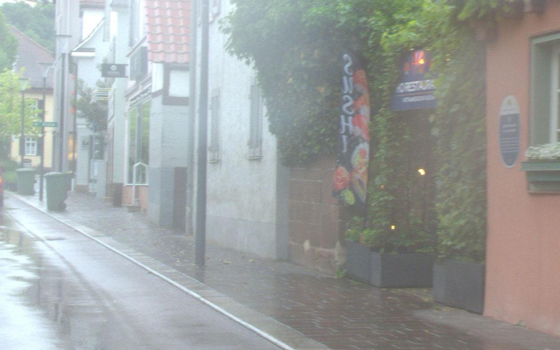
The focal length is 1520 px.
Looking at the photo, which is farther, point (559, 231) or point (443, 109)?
point (443, 109)

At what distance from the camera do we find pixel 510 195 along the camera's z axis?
44.5ft

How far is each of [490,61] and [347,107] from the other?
4.21 metres

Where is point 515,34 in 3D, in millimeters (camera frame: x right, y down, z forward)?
(2100, -1243, 13492)

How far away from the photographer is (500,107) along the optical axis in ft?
45.2

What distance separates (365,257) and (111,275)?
365cm

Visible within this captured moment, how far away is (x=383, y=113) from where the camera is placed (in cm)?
1779

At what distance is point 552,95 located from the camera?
12.8 meters

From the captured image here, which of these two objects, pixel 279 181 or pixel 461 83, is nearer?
pixel 461 83

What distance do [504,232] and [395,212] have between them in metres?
3.69

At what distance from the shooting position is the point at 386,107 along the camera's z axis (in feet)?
59.0

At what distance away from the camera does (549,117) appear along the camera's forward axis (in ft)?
42.2

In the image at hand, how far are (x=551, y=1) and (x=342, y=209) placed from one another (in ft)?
21.6

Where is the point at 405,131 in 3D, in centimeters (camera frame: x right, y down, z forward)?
(140, -48, 1684)

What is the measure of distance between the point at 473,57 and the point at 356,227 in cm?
430

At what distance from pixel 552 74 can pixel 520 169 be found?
100cm

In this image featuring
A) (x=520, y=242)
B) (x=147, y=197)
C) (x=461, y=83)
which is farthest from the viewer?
(x=147, y=197)

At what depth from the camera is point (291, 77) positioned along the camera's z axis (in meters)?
19.3

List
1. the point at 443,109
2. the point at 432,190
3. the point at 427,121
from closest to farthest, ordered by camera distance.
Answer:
the point at 443,109 < the point at 427,121 < the point at 432,190

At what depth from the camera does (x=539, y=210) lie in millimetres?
12900

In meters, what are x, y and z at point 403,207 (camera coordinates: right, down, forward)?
(1.38, 0.36, 16.94)

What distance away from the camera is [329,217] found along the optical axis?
1920cm

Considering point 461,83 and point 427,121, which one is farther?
point 427,121
